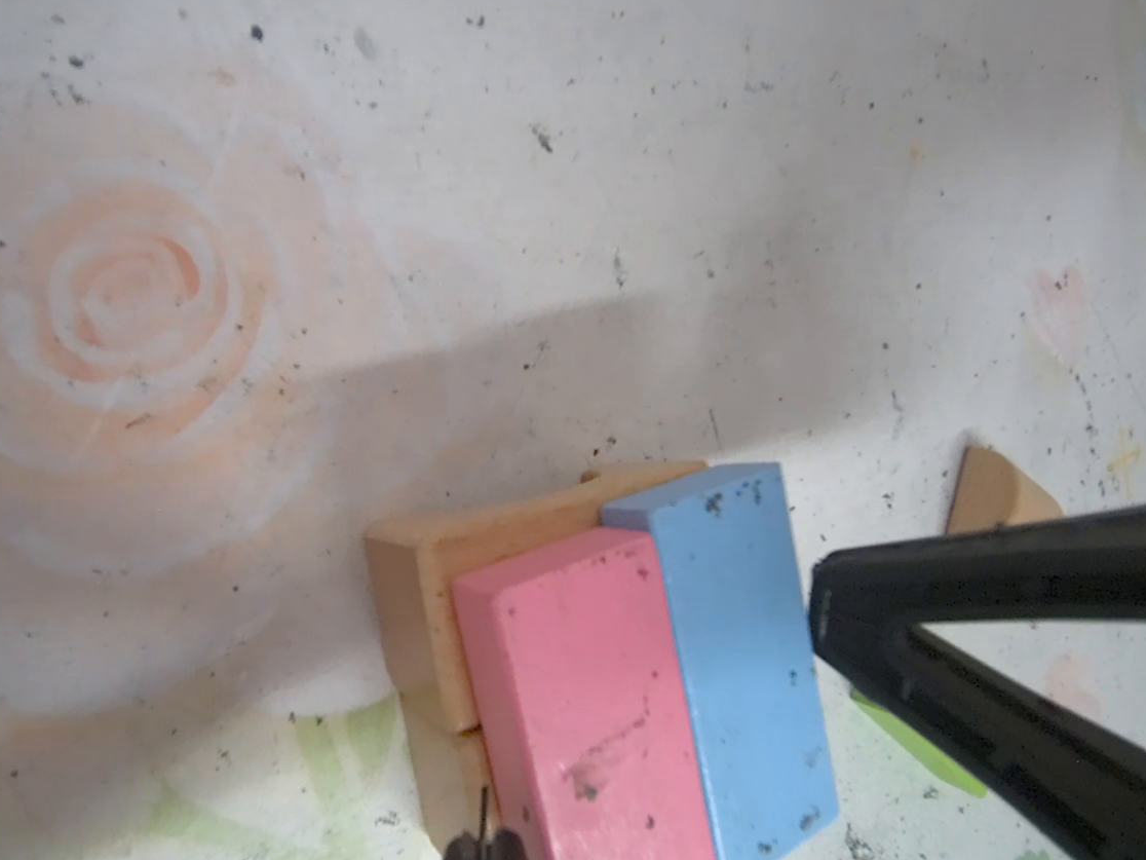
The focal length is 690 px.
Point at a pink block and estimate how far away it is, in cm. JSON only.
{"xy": [562, 617], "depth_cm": 9.7}
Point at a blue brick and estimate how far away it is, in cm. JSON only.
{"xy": [713, 518], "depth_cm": 10.9}
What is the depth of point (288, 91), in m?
0.12
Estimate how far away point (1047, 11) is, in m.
0.23
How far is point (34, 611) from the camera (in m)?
0.11
